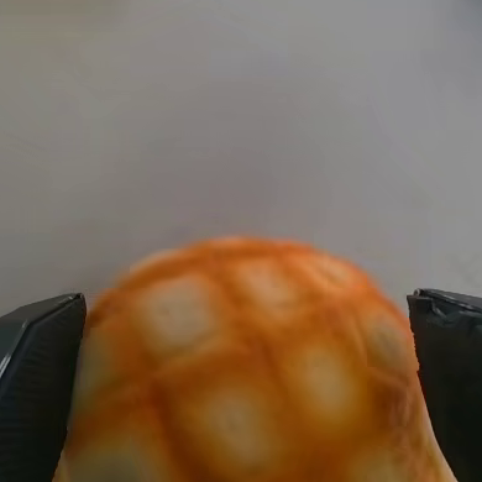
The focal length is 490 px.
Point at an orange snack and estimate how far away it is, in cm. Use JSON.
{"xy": [247, 392], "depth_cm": 7.9}
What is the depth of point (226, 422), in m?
0.076
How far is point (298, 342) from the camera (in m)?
0.086
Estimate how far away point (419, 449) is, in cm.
8.6
